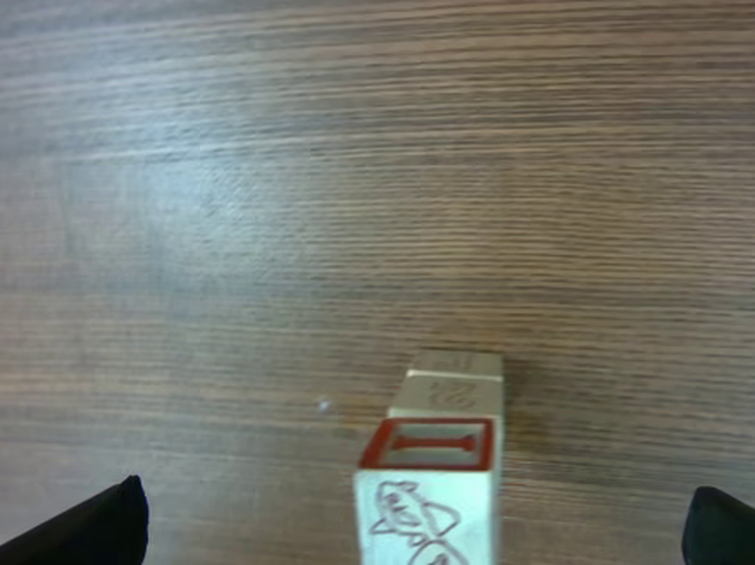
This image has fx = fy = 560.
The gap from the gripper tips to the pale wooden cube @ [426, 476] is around twenty-four millimetres.
